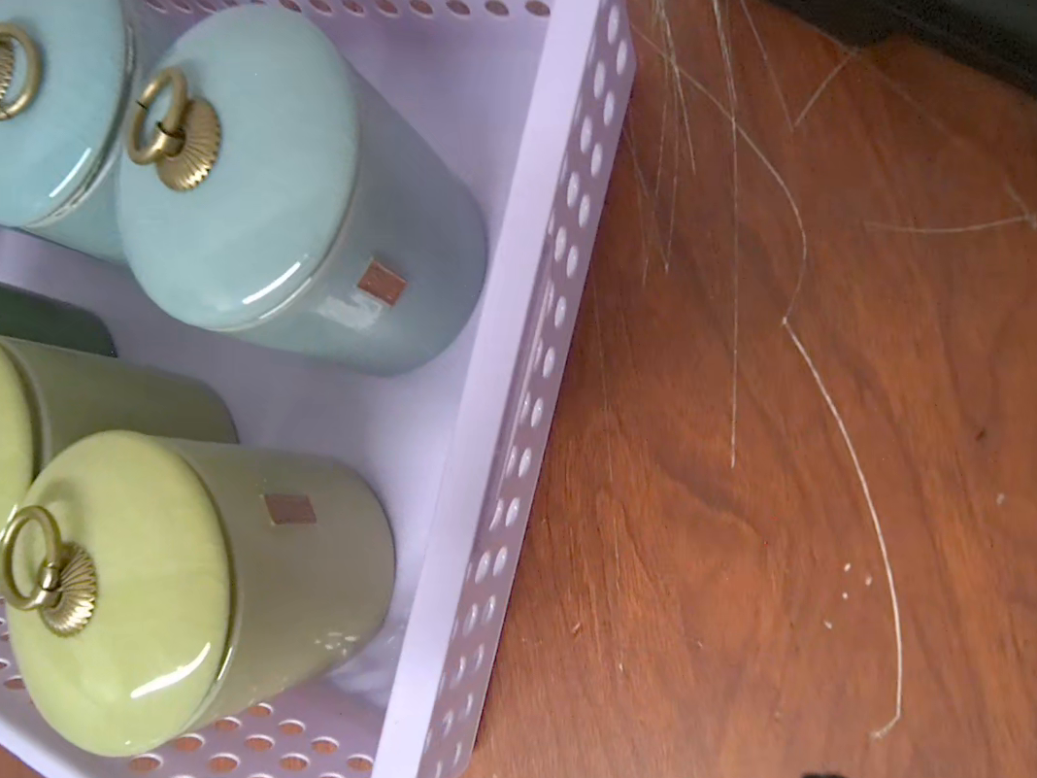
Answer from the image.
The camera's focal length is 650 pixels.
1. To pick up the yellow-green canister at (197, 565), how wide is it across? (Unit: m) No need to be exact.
0.07
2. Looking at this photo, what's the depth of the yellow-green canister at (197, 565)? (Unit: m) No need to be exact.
0.16
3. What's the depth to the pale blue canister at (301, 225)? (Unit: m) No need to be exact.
0.16
